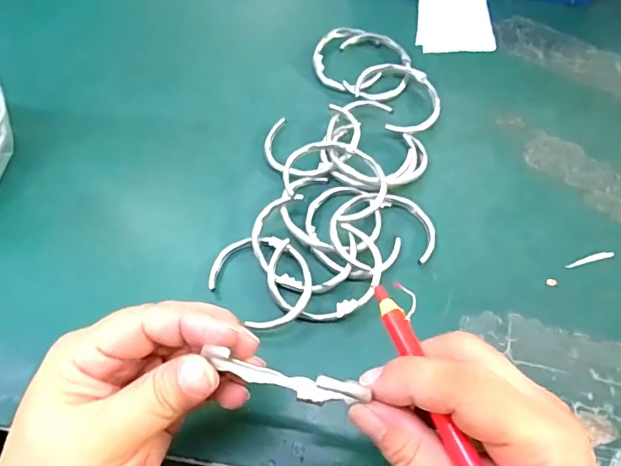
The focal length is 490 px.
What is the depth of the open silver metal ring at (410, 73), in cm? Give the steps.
Edges: (354, 94), (438, 94)
Real size ≈ 6.2 cm
Apparent size = 438 − 354 = 84 px
Depth = focal length × real size ÷ apparent size = 490 × 6.2 ÷ 84 = 36.2 cm
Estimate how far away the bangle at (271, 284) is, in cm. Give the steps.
Edges: (208, 285), (312, 285)
Real size ≈ 6.3 cm
Apparent size = 312 − 208 = 104 px
Depth = focal length × real size ÷ apparent size = 490 × 6.3 ÷ 104 = 29.7 cm
